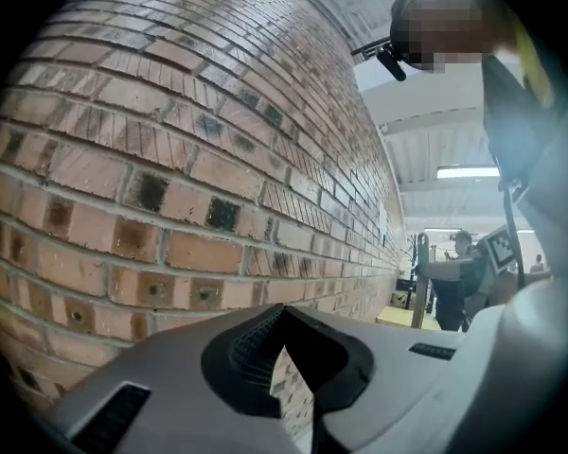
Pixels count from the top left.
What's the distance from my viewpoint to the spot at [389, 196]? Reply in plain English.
1.260 metres, roughly.
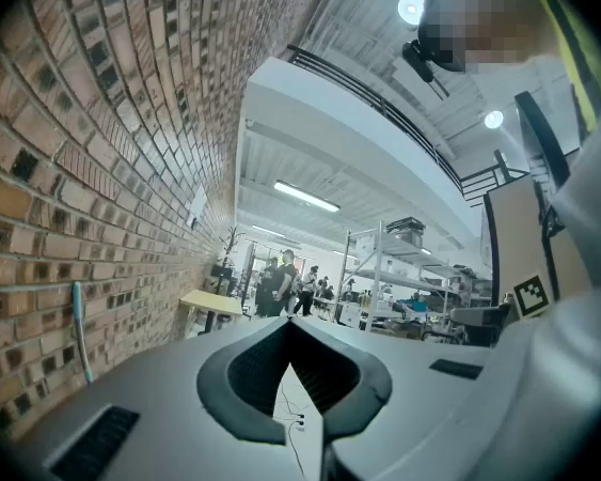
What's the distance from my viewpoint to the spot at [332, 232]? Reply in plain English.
4.145 metres, roughly.
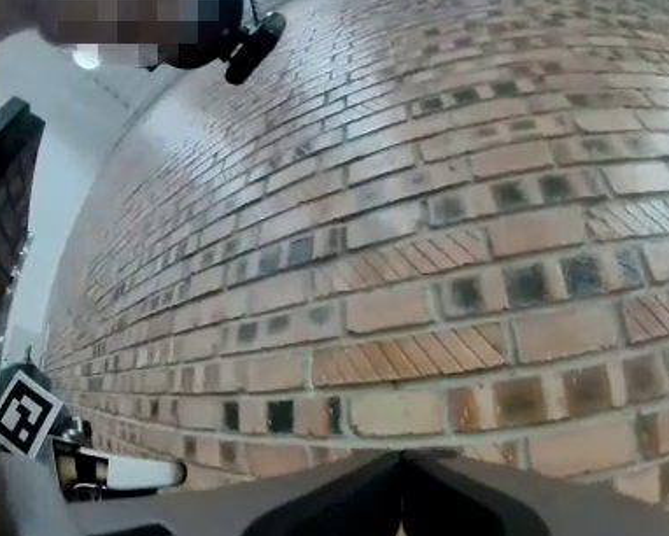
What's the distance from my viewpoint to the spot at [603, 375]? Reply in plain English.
0.157 metres, roughly.
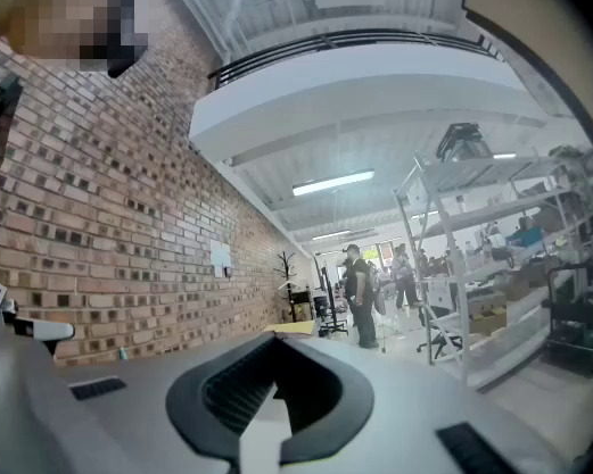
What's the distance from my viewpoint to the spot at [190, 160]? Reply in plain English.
1.191 metres, roughly.
